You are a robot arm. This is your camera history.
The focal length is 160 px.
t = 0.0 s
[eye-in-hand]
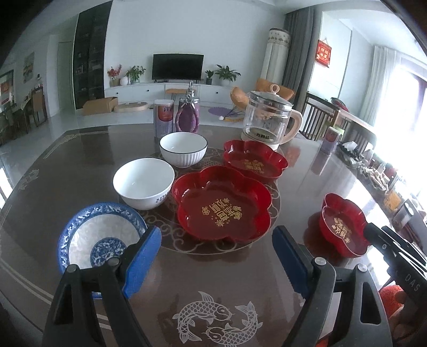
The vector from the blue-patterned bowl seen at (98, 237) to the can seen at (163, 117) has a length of 15 inches.
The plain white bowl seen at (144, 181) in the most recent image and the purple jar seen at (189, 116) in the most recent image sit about 10 inches from each other.
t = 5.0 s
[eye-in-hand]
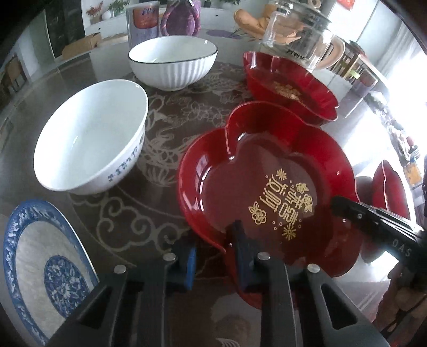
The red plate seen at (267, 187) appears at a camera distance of 6 inches.
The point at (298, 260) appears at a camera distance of 5 inches.
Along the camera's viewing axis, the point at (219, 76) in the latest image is 9 inches out.
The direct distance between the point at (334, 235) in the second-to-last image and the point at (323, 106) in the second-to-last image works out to 92 inches.
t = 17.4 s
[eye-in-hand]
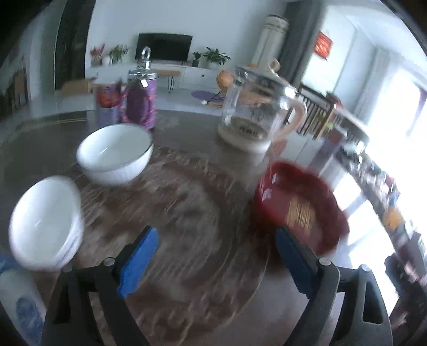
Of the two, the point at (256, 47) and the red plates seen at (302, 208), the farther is the point at (256, 47).
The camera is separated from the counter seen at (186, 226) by 8 inches.
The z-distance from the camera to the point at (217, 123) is 17 inches.
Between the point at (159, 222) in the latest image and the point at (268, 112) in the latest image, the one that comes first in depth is the point at (159, 222) in the latest image.
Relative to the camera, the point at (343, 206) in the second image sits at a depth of 5 inches.
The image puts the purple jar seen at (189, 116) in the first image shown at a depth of 18 inches.
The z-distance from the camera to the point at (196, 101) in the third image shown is 78 inches.
